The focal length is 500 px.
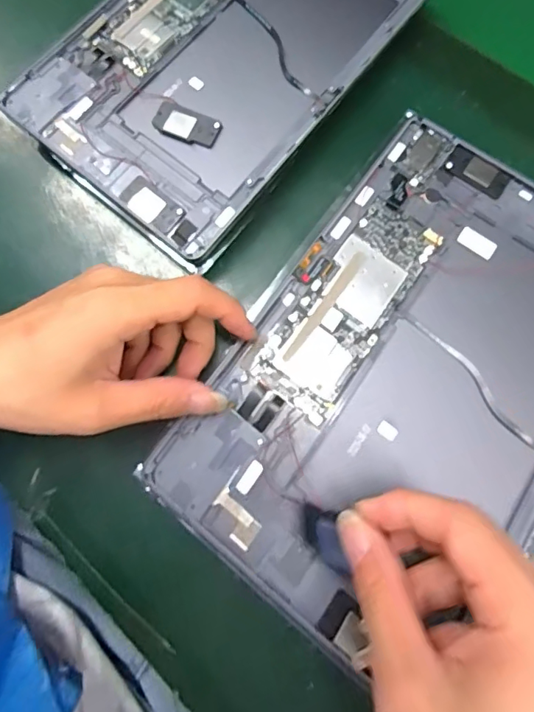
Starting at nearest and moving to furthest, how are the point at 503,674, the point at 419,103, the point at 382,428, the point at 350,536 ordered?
the point at 503,674, the point at 350,536, the point at 382,428, the point at 419,103

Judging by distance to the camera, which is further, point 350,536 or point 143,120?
point 143,120

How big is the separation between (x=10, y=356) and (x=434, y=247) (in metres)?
0.220

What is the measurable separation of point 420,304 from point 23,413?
0.200 m

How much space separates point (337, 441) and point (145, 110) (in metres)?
0.218

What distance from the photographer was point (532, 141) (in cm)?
29.3

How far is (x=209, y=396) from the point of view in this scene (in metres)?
0.251

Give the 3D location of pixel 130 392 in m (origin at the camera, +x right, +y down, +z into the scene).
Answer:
(-0.061, 0.012, 0.239)

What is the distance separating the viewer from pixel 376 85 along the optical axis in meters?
0.297

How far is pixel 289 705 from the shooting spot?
11.02 inches

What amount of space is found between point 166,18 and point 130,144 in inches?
3.71

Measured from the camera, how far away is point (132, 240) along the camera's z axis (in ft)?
1.004

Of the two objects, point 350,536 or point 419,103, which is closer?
point 350,536

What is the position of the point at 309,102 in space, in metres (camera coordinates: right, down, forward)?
(0.026, -0.155, 0.276)

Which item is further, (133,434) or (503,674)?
(133,434)

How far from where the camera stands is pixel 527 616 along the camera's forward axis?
171 millimetres

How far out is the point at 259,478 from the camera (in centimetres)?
27.1

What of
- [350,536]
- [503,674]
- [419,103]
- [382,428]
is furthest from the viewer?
[419,103]

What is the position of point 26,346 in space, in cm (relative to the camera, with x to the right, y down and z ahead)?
(-10.1, -0.8, 22.0)

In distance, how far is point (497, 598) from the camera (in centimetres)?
17.7

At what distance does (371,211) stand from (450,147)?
0.066 m

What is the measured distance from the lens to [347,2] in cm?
27.9

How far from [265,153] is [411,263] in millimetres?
105
